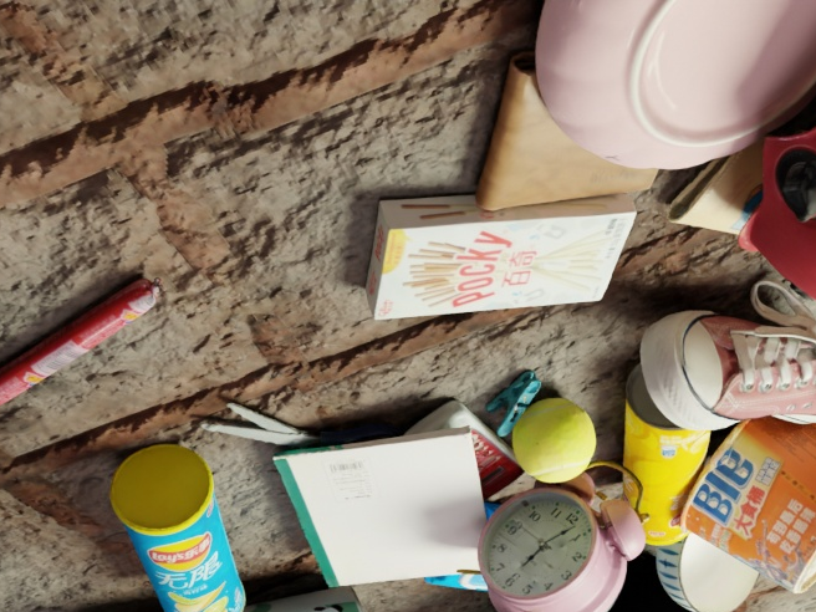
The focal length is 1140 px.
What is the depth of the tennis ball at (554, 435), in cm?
88.7
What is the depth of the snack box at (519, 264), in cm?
70.5
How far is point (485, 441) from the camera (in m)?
0.902
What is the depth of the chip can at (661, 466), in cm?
95.1
